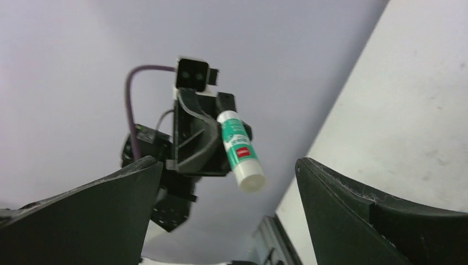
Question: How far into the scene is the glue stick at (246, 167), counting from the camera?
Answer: 15.5 centimetres

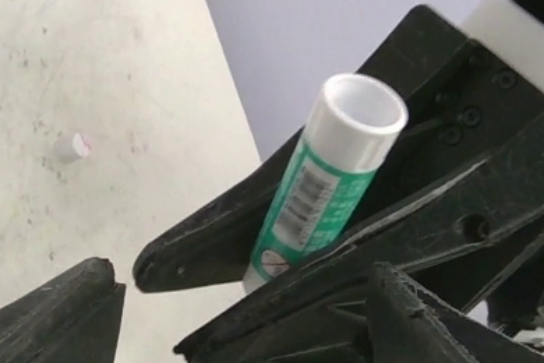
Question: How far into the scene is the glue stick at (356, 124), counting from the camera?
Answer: 12.6 centimetres

